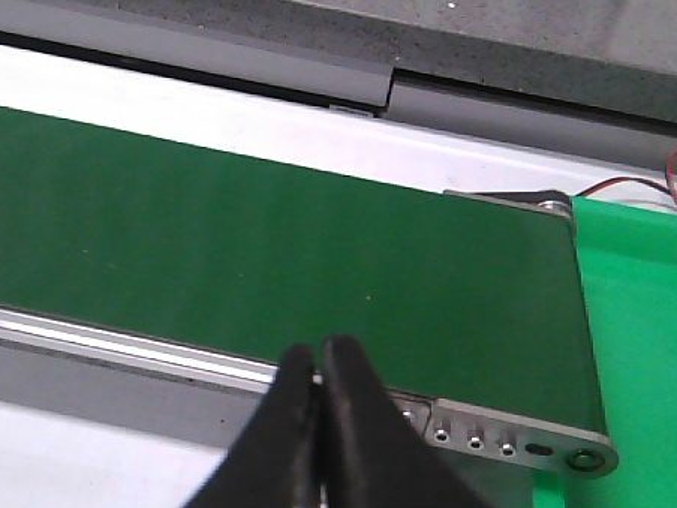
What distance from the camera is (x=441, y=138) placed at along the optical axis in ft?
2.022

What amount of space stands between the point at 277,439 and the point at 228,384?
0.259m

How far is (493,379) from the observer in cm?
34.3

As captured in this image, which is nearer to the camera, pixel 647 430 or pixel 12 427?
pixel 12 427

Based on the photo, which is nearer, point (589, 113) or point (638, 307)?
point (638, 307)

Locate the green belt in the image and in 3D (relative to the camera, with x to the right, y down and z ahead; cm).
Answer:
(214, 243), at (-6.4, -0.5, 38.0)

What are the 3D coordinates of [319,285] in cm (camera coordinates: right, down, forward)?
(-0.9, 1.6, 37.1)

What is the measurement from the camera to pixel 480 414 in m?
0.325

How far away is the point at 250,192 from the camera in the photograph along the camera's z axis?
1.361 ft

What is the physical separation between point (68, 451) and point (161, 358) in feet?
0.252

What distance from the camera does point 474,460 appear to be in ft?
1.213

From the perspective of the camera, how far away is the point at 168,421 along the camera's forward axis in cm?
38.4

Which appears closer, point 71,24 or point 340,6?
point 340,6

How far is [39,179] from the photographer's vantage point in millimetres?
396

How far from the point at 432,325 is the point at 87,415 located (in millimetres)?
179

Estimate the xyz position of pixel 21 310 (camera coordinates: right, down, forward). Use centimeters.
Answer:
(-14.2, 2.5, 33.1)

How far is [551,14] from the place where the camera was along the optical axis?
0.609 m

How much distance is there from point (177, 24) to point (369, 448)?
560 mm
